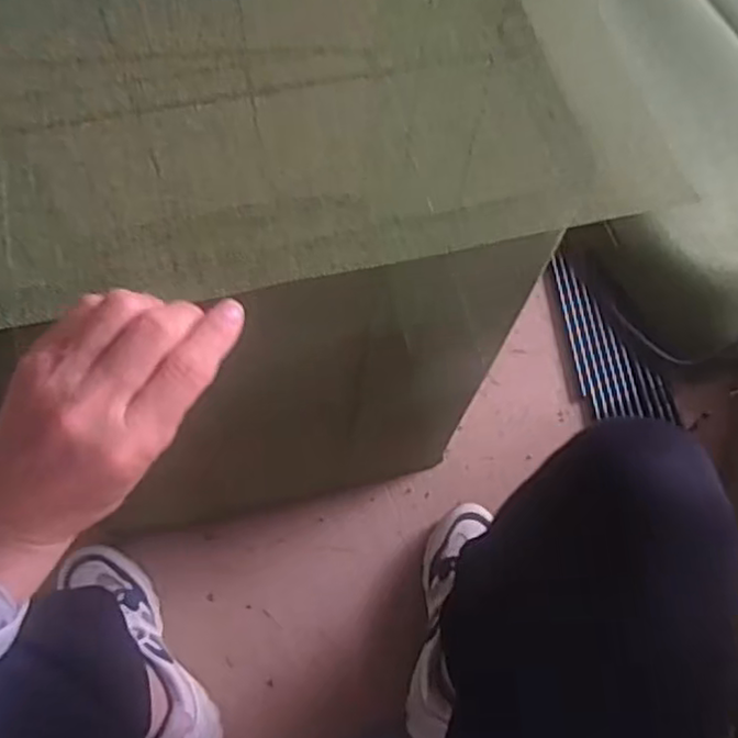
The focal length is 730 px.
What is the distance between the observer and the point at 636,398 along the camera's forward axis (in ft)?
3.121

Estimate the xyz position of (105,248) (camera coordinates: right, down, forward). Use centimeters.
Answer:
(-12.7, -5.8, 35.3)

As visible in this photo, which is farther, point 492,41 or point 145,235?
point 492,41

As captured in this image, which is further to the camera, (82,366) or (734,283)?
(734,283)

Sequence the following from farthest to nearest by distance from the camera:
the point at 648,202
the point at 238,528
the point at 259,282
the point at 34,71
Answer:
the point at 648,202 → the point at 238,528 → the point at 34,71 → the point at 259,282

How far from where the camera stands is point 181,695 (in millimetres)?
717

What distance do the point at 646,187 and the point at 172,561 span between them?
0.771m

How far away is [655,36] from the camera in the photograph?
3.600 feet

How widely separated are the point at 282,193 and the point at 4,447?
17.6 centimetres

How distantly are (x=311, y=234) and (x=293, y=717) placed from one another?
616mm

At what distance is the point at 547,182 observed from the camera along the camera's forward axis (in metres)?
0.377

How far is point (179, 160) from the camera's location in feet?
1.237

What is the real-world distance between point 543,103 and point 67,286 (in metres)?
0.266

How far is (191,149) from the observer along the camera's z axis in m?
0.380

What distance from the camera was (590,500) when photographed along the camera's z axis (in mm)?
475

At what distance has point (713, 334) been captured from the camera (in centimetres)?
93.4

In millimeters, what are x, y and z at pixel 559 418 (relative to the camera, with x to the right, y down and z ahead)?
(247, 64, 941)

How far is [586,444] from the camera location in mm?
476

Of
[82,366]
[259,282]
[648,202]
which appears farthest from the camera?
[648,202]

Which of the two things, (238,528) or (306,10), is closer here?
(306,10)

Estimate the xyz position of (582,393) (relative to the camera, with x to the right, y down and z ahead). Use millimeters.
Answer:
(281, 32, 955)

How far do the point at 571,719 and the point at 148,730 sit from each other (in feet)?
1.301

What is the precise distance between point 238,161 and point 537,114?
163 millimetres
